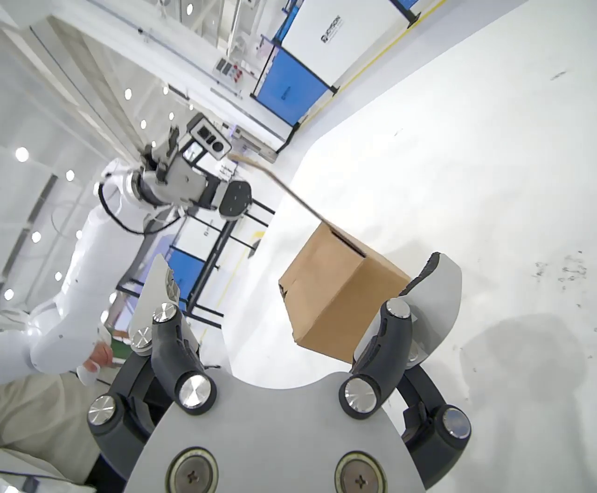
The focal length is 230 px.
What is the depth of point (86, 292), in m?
0.391
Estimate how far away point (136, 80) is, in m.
3.809
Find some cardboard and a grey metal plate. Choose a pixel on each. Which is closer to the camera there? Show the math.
Cardboard: pixel (341, 292), depth ≈ 14.6 cm
Grey metal plate: pixel (287, 440), depth ≈ 5.0 cm
Depths: 5.0 < 14.6
Closer: grey metal plate
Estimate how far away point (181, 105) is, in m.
4.423
